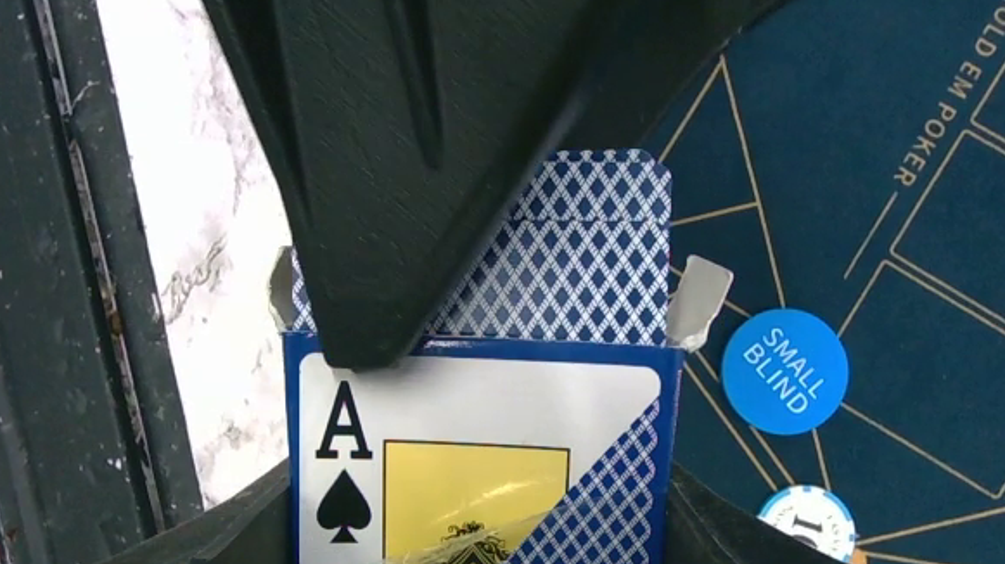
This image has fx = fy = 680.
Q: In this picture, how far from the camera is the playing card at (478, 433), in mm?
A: Approximately 112 mm.
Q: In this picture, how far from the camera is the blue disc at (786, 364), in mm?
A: Approximately 269 mm.
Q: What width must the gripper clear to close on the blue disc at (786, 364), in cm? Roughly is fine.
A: About 5 cm across.
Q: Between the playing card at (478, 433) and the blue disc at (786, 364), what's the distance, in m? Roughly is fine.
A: That's roughly 0.19 m.
